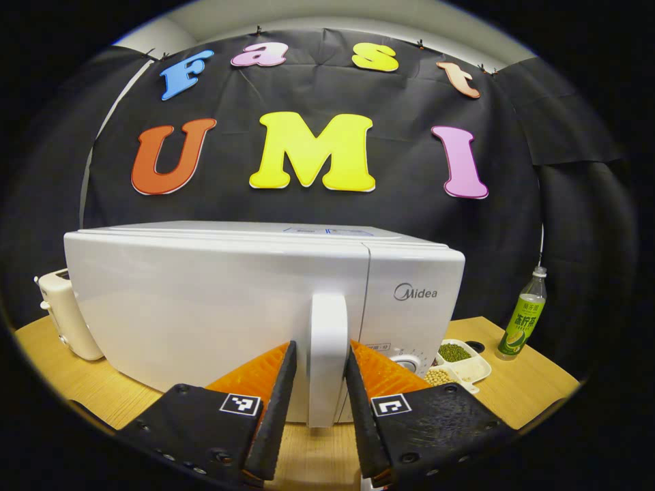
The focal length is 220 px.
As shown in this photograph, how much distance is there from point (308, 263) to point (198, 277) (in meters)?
0.077

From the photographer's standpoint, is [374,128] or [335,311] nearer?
[335,311]

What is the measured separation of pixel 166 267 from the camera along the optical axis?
12.6 centimetres

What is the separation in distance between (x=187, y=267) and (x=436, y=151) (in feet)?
2.192

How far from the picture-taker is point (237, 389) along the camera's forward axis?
0.075 metres

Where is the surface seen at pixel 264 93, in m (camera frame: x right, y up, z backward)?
(-0.193, 0.542, -0.504)

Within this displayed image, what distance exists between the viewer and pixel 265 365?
0.102m

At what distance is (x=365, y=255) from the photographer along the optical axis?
13.2cm

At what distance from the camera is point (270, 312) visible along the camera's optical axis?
13.4 cm

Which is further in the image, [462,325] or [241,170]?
[241,170]

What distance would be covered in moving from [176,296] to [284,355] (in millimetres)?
93

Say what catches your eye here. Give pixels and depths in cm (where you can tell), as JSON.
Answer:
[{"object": "green bottle", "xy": [523, 320]}, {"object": "white microwave oven", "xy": [243, 307], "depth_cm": 13.3}, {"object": "cream toaster", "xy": [67, 315]}, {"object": "wooden table", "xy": [527, 389]}]

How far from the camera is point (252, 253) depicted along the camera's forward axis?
0.420 feet

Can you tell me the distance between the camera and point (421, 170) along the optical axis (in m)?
0.533

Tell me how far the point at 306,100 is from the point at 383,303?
0.663 meters

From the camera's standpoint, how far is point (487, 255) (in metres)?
0.550

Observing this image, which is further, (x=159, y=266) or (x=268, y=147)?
(x=268, y=147)

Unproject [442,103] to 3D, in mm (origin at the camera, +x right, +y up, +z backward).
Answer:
(401, 557, -521)
